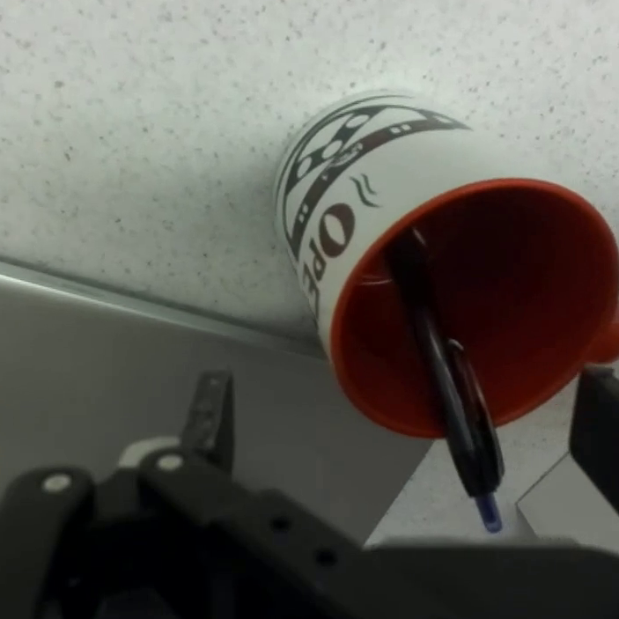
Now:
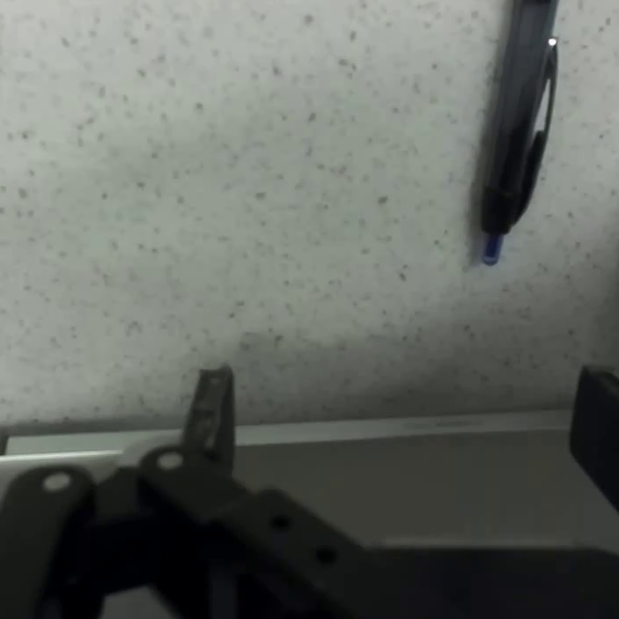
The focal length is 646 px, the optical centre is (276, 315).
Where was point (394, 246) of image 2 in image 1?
[64, 127]
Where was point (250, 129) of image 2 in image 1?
out of view
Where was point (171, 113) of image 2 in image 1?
out of view
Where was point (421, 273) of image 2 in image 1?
[84, 159]
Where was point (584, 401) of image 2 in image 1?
on the gripper
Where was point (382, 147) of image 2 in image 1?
[64, 38]
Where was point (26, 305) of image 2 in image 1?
out of view
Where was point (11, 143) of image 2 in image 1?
out of view
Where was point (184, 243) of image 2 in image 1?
out of view
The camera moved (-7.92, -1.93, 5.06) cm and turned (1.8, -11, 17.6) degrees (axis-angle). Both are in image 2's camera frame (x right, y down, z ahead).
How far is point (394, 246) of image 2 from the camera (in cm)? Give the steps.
In image 1: (64, 127)
Lens distortion: small
Without the rotation = (64, 127) rotated by (-1.8, 11, -17.6) degrees = (153, 208)
Shift in x = 153 - 394 = -241 px
Pixels from centre = 153 - 276 = -123 px
Depth = (focal length * move right - pixels from centre * move ahead) / shift = (646 * (-7.92) - (-123) * 5.06) / (-241) = (-5116.32 - (-622.38)) / (-241) = -4493.94 / (-241) = 18.6 cm
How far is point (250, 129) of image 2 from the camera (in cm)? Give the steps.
In image 1: out of view, so can't triangulate
Depth ~ 16.8 cm
